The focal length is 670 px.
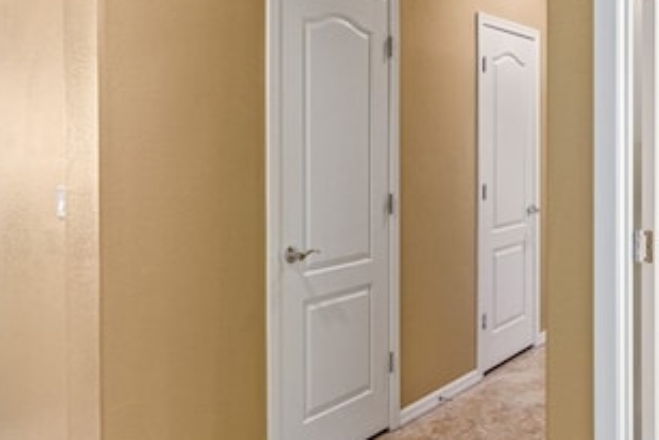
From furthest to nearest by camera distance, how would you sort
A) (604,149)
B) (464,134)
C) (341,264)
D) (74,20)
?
(464,134) → (341,264) → (74,20) → (604,149)

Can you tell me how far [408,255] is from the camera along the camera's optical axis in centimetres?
335

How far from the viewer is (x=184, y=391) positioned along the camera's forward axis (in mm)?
2375

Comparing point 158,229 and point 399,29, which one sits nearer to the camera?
point 158,229

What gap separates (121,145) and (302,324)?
112 centimetres

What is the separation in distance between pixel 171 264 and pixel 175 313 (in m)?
0.17

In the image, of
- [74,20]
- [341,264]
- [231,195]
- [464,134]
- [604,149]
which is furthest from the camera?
[464,134]

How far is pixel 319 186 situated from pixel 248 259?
46 centimetres

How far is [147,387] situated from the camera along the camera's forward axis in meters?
2.26

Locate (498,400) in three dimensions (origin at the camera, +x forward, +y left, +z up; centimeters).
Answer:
(370, -91, -95)

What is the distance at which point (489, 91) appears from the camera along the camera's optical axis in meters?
3.89

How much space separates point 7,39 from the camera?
8.69ft

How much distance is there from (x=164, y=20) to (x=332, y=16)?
862 mm

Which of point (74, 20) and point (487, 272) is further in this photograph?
point (487, 272)

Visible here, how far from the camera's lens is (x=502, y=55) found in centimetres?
399

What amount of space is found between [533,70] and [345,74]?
77.8 inches

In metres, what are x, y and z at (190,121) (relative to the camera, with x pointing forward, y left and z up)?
(2.28, 0.48, 0.34)

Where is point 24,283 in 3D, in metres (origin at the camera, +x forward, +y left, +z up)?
(2.70, 1.19, -0.24)

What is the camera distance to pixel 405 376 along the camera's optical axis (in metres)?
3.42

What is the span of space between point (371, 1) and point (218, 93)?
3.31 feet

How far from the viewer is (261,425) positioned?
8.80ft

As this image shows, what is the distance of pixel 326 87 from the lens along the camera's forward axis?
278cm

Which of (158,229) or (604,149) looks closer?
(604,149)
